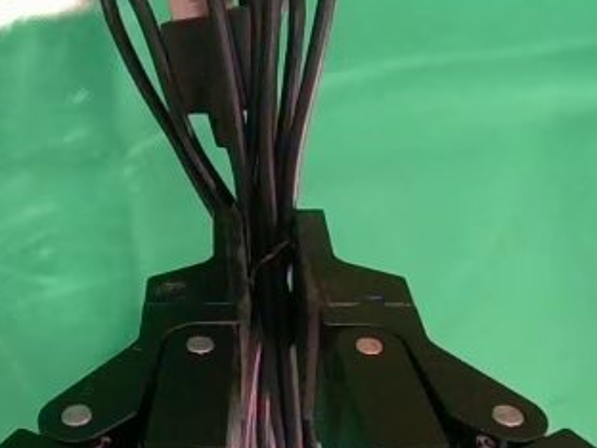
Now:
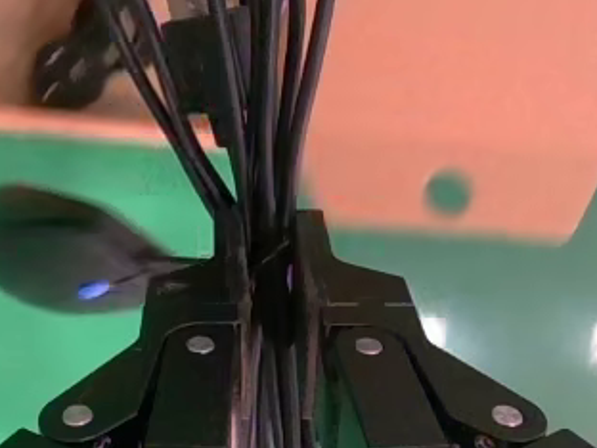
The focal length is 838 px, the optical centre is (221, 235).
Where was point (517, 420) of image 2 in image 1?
on the gripper
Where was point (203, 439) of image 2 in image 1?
on the gripper
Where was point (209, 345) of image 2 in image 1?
on the gripper
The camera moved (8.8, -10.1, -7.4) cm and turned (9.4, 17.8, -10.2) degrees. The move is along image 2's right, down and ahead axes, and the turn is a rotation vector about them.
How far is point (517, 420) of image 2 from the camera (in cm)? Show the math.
Match in image 1: it moves with the camera, so can't triangulate
Depth ~ 10.0 cm
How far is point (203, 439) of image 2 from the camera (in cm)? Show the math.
Match in image 1: it moves with the camera, so can't triangulate
Depth ~ 9.5 cm
